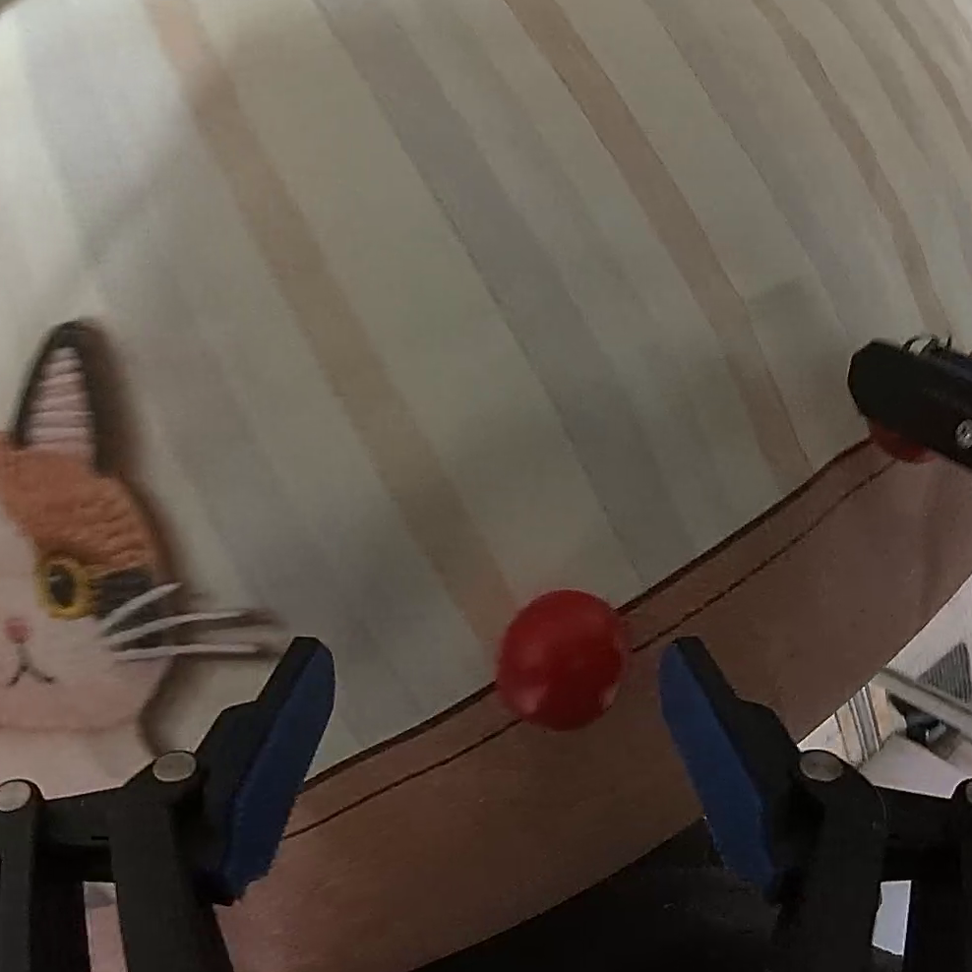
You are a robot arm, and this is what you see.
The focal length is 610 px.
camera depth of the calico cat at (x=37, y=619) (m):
0.120
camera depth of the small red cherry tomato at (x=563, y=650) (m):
0.130
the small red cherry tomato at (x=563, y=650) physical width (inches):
1.1
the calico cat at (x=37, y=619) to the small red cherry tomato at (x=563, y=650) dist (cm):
13.3
